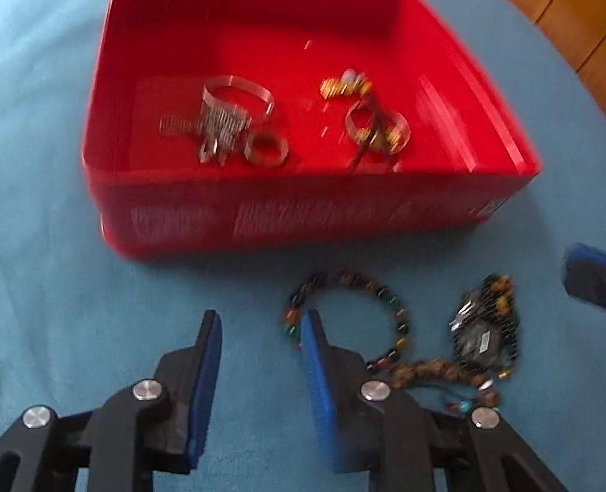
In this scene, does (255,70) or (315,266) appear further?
(255,70)

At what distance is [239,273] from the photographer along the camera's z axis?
18.6 cm

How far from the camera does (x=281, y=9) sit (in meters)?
0.283

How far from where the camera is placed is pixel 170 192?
0.415ft

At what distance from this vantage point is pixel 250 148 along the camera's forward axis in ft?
0.693

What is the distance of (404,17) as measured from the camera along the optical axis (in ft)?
0.961

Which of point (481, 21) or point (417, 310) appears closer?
point (417, 310)

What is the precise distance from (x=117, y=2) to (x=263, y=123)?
5.17 inches

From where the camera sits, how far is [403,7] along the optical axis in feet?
0.947

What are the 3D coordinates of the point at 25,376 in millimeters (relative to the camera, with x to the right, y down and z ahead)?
(-127, 63, 128)

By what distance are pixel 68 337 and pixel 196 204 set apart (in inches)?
3.58

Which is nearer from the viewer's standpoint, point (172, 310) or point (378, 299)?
point (172, 310)

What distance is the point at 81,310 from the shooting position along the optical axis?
151 mm

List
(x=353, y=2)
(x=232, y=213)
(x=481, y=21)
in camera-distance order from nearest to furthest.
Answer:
(x=232, y=213) < (x=353, y=2) < (x=481, y=21)

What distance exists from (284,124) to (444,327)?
166 mm

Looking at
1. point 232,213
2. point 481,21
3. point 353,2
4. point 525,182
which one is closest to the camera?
point 232,213

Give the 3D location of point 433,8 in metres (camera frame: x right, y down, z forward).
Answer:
(0.200, -0.339, 0.428)

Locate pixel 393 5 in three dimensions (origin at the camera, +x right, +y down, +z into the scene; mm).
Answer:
(95, -231, 295)

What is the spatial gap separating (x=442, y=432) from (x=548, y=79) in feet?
2.090

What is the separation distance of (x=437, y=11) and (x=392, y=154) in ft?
1.142

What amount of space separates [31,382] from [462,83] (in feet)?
1.113

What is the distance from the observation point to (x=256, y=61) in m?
0.260

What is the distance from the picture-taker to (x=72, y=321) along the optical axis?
0.148m
